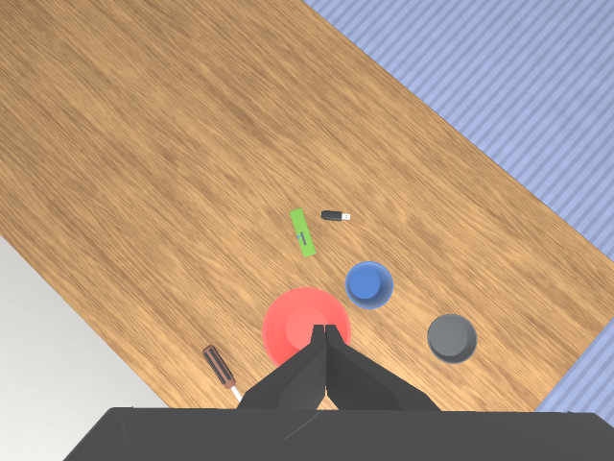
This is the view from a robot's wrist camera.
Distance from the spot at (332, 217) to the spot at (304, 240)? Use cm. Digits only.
5.9
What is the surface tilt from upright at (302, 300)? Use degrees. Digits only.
42
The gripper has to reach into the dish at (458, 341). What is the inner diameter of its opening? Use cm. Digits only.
6.3
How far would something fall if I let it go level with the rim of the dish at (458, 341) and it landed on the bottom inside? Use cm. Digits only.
1.6
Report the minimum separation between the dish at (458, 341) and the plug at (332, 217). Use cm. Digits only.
18.2
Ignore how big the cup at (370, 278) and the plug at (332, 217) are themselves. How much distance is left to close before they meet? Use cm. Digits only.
6.6
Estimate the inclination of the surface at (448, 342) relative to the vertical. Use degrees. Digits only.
90
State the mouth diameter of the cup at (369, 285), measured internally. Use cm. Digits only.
5.9
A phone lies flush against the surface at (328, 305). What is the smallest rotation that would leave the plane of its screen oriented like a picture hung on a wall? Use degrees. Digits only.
42
